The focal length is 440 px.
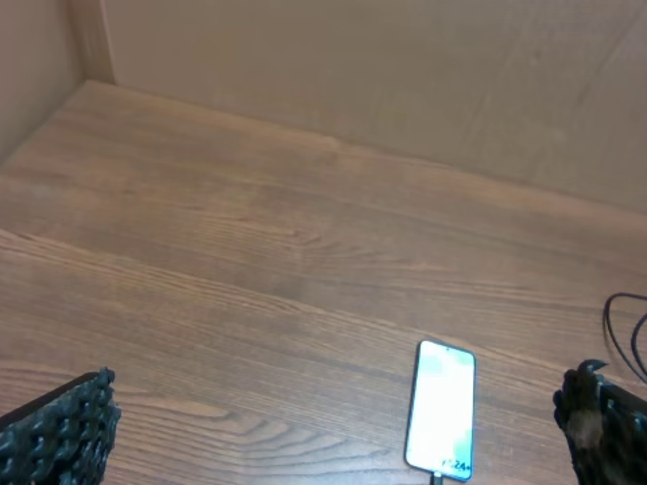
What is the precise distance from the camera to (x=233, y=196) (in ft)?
2.297

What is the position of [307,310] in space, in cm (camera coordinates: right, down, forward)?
(-2.1, 9.1, 58.9)

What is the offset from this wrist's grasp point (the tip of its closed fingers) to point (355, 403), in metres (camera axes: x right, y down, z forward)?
(0.038, 0.157, 0.424)

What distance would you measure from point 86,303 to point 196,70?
461 millimetres

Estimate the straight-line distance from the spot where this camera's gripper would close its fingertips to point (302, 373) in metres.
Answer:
0.455

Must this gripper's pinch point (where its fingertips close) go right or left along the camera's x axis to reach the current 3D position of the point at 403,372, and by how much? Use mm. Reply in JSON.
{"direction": "right", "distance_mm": 102}

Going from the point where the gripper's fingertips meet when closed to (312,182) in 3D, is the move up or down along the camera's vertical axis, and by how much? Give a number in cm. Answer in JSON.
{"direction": "up", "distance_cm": 13.6}

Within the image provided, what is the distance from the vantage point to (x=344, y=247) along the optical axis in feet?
2.191

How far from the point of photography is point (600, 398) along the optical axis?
8.1cm

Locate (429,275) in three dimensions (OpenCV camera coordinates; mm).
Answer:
(159, 50, 658)

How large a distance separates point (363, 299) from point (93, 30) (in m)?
0.666

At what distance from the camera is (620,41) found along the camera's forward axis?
24.87 inches

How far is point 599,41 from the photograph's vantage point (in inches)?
25.12

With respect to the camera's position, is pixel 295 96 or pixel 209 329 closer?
pixel 209 329

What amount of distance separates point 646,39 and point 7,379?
939mm

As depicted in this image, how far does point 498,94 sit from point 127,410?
27.81 inches

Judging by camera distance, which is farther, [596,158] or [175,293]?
[596,158]

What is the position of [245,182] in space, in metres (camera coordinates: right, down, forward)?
(-0.127, -0.099, 0.722)

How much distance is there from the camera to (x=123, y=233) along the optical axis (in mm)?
622

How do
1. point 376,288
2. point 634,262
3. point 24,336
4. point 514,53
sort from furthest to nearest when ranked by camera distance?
point 634,262 → point 514,53 → point 376,288 → point 24,336

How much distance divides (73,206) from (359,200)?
1.435ft

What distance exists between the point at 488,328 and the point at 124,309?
48.9 centimetres

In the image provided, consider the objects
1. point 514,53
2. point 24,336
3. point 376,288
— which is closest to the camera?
point 24,336

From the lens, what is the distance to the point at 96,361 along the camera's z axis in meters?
0.503

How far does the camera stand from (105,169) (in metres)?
0.695

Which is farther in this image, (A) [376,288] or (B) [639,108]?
(B) [639,108]

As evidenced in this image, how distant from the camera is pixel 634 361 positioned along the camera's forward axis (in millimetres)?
617
